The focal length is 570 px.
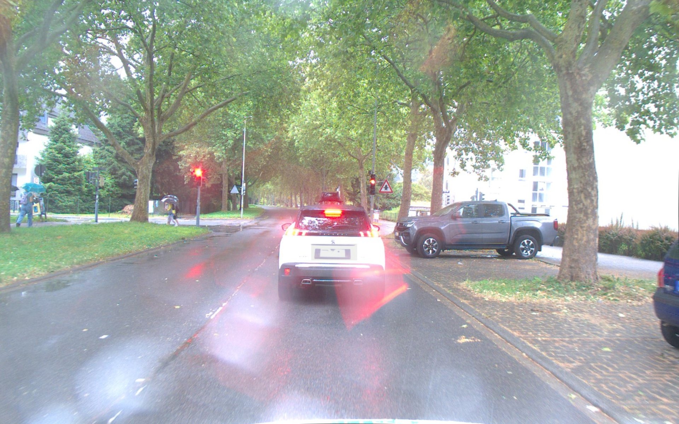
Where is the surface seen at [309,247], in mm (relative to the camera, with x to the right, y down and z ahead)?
(-556, 575, 8906)

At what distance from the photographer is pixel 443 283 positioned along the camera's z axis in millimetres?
11729

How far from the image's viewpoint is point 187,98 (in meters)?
38.5

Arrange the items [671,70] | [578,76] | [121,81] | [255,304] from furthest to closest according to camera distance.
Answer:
[121,81]
[671,70]
[578,76]
[255,304]

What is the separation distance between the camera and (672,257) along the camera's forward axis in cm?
651

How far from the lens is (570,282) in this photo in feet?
34.3

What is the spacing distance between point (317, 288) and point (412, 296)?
1.55 m

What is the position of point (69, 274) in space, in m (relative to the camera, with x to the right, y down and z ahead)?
(-5.83, 1.34, 12.11)

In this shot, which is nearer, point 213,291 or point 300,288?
point 300,288

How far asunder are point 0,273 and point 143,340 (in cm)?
545

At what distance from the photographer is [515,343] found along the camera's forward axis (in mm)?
6670

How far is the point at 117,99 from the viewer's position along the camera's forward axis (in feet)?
105

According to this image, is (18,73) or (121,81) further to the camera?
(121,81)

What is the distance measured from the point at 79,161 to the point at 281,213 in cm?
4922

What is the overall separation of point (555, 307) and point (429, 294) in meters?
2.35

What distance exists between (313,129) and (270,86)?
24.1 m

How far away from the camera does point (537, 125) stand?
22.9 m

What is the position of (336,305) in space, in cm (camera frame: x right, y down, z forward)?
(-13, 144, 886)

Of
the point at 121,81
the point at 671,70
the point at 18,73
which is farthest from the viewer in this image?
the point at 121,81

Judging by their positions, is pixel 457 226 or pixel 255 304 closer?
pixel 255 304

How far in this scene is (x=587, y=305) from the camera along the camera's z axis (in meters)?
9.06

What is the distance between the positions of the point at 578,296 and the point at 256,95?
935 inches

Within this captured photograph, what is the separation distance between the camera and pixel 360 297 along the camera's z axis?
352 inches
